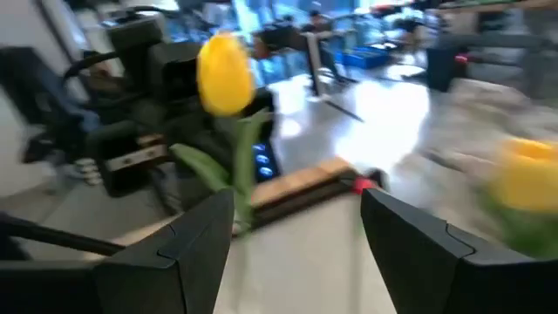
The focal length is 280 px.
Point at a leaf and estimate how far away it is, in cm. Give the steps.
Pixel: (206, 167)
Opposite edges: (195, 171), (210, 156)
Apparent size = √((210 - 195)² + (171 - 156)²) = 21 px
Actual size ≈ 1.8 cm
Distance = focal length × actual size / apparent size = 280 × 1.8 / 21 = 24.0 cm
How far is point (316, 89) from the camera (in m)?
4.246
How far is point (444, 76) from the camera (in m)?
3.277
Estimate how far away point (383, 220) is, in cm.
9.0
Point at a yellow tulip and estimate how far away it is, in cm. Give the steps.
Pixel: (225, 78)
Opposite edges: (197, 80), (249, 69)
Apparent size = √((249 - 197)² + (80 - 69)²) = 53 px
Actual size ≈ 3.1 cm
Distance = focal length × actual size / apparent size = 280 × 3.1 / 53 = 16.4 cm
